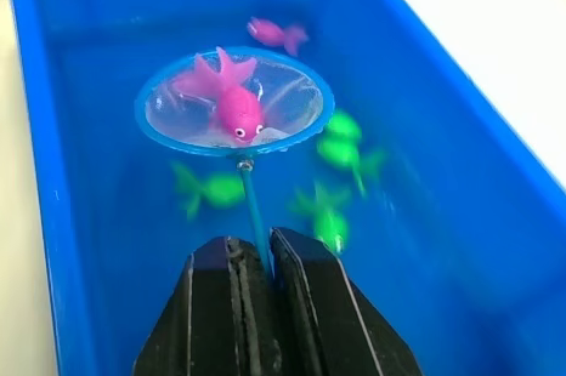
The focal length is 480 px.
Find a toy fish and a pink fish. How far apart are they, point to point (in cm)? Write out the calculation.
Toy fish: at (340, 152), depth ~ 26.3 cm
Pink fish: at (265, 30), depth ~ 31.3 cm
Offset in the image plane ~ 9.4 cm
Depth offset = 31.3 - 26.3 = 5.0 cm
Total distance = sqrt(offset in the image plane**2 + depth offset**2) = sqrt(9.4**2 + 5.0**2) = 10.6 cm
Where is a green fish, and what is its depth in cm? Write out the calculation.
Position in the image: (329, 224)
Edge pixels: (290, 209), (347, 222)
Size in pixels = sqrt((347 - 290)**2 + (222 - 209)**2) = 58 px
True size ~ 3.0 cm
Depth = focal length * true size / size in pixels = 480 * 3.0 / 58 = 24.8 cm
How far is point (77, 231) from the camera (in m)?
0.166
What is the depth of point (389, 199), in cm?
25.3
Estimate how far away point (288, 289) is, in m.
0.070
